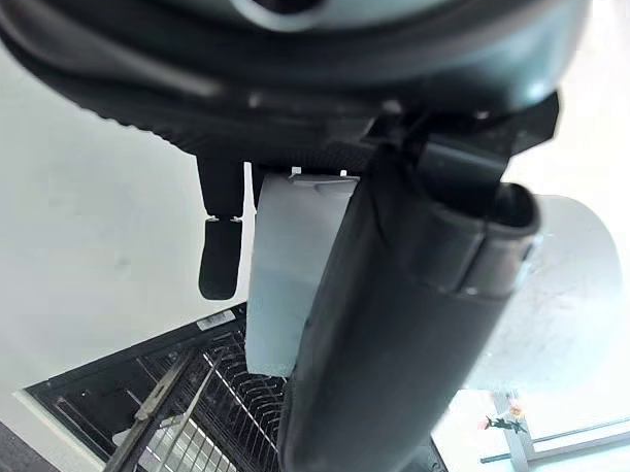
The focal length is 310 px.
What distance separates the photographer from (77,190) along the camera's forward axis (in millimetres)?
383

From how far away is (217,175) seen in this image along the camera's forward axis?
5.24 inches

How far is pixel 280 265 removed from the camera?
0.09m

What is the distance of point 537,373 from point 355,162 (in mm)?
79

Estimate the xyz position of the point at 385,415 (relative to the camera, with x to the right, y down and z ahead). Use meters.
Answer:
(0.014, 0.037, 0.062)

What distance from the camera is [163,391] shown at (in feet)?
1.64

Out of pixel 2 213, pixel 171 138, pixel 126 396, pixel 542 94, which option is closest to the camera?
pixel 542 94

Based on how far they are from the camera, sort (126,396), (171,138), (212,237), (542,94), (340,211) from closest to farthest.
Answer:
1. (542,94)
2. (171,138)
3. (340,211)
4. (212,237)
5. (126,396)

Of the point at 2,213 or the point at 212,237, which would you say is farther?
the point at 2,213

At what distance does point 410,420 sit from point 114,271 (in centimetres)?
46.8

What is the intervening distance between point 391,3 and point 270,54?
0.67 inches

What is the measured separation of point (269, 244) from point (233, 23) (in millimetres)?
56

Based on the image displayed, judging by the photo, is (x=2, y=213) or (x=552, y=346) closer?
(x=552, y=346)

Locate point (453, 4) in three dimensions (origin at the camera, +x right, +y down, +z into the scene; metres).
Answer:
(0.017, -0.029, 0.039)

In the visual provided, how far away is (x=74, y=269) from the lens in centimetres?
44.2

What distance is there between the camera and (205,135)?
2.53 inches

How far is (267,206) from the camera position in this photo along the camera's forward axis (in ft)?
0.31

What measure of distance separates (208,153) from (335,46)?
0.186ft

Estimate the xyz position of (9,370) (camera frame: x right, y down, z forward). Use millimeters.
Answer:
(-565, 250, 586)

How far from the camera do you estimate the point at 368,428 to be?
0.06 metres

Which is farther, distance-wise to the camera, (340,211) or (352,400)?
(340,211)

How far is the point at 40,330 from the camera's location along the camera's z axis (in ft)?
1.69

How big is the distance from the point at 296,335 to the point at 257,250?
2.7 cm
